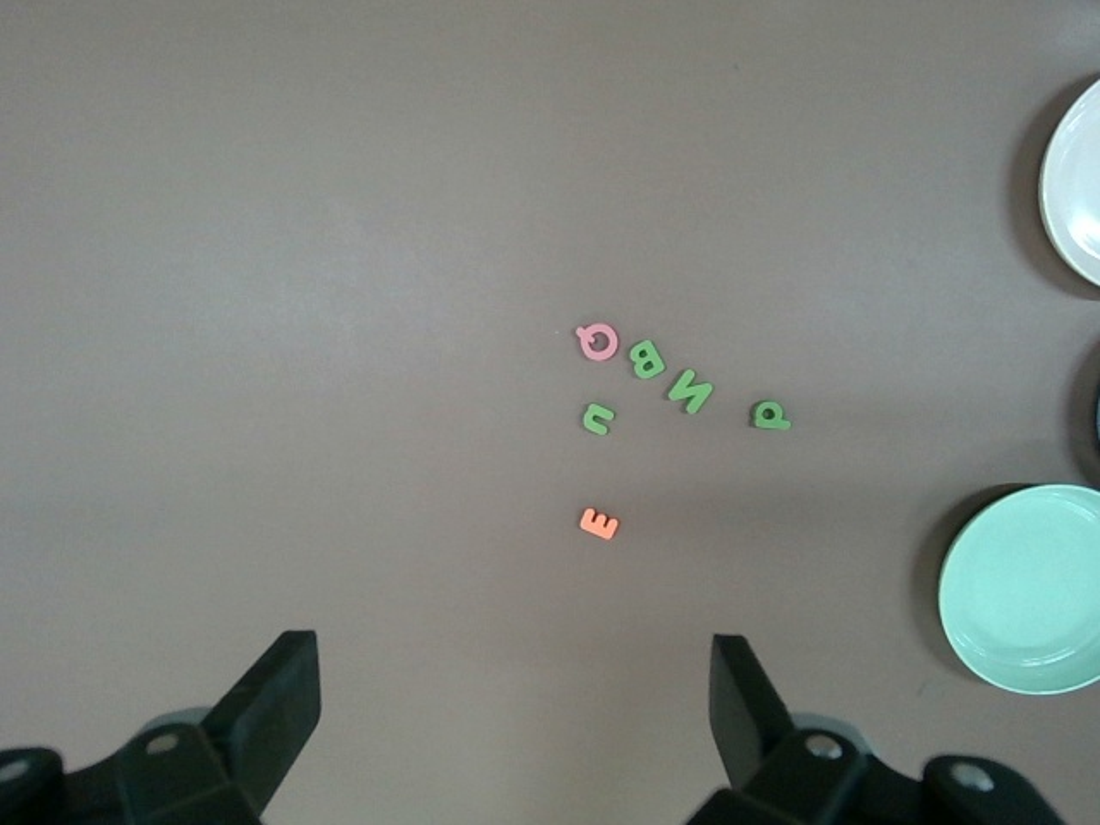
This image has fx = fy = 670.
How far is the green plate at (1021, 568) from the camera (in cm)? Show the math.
Physical span ~ 18.7 cm
Edges: (1019, 492), (1019, 691)
Apparent span = 691 - 492 = 199 px
Distance from the camera = focal length * physical span / apparent span = 670 * 18.7 / 199 = 63.0 cm
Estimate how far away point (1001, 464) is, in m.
0.615
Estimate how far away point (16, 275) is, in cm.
59.9
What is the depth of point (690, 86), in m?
0.579
